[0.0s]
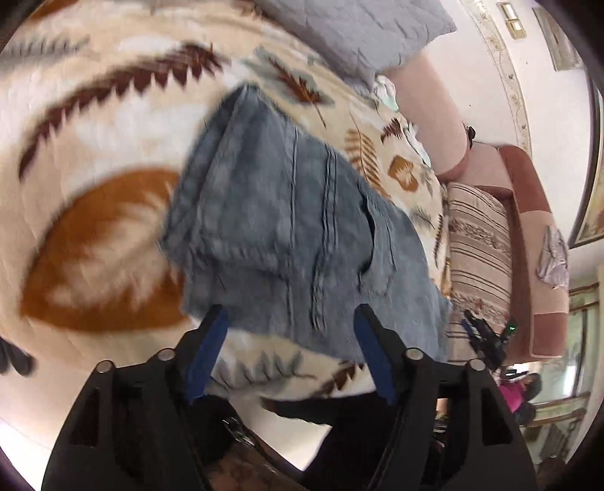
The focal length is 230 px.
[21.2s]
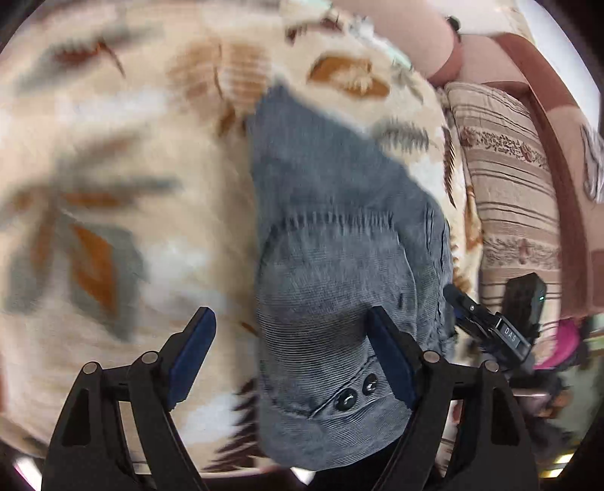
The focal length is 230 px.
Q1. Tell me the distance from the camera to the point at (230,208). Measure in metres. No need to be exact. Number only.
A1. 0.15

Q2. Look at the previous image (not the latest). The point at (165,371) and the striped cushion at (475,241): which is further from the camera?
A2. striped cushion at (475,241)

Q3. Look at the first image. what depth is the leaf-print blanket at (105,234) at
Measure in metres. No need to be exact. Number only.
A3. 0.11

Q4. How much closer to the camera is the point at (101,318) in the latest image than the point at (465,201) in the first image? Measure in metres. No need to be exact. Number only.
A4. 0.57

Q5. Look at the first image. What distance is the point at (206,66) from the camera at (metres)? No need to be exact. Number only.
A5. 0.17

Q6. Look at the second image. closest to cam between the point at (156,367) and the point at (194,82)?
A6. point at (156,367)

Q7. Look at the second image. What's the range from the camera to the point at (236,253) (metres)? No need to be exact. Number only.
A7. 0.15

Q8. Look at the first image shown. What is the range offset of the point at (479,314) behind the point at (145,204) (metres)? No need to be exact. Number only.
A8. 0.38

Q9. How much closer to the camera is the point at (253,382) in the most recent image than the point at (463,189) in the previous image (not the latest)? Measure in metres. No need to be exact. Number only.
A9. 0.55

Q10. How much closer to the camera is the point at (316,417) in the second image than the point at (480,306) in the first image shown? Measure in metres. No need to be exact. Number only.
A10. 0.42

